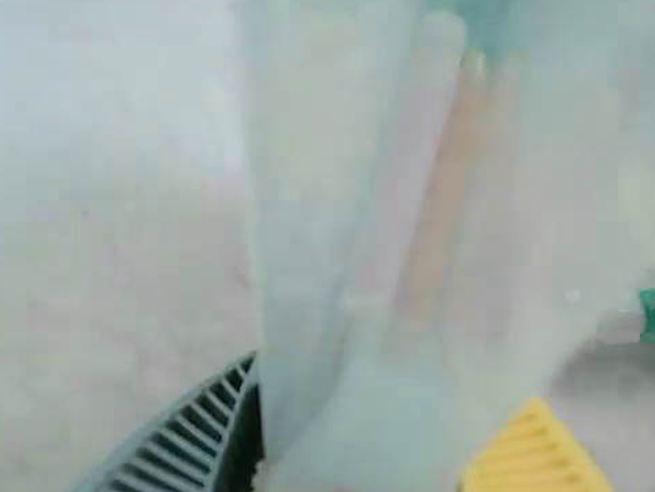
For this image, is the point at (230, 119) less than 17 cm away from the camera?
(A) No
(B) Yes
A
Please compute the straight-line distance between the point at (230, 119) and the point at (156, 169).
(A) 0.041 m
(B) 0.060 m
A
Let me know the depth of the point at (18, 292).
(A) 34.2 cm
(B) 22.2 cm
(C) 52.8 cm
B
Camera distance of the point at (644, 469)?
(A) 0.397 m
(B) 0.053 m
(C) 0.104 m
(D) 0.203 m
D
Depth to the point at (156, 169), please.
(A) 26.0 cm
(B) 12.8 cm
A
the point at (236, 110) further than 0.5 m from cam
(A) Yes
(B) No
B
